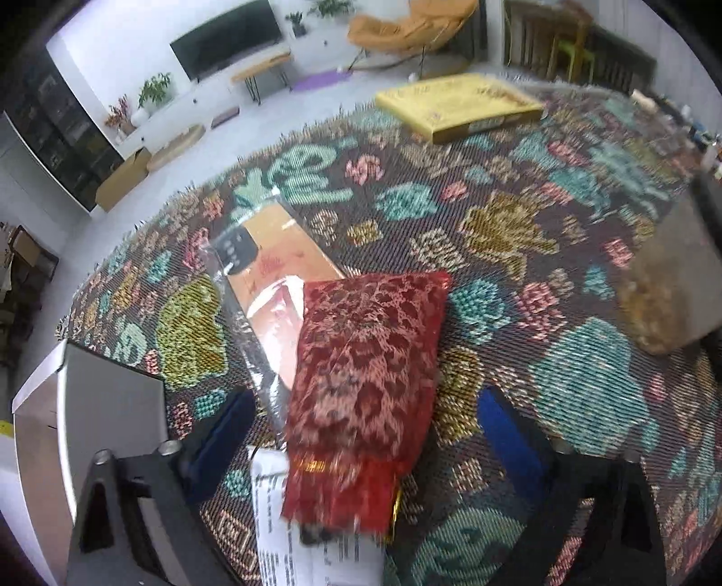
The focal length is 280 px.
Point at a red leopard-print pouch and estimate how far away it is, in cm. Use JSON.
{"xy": [364, 383], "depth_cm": 10.8}
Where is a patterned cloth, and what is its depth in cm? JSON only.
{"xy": [535, 216], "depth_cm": 19.3}
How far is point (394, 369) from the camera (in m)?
0.113
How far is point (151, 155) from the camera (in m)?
1.705
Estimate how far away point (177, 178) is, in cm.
144.0
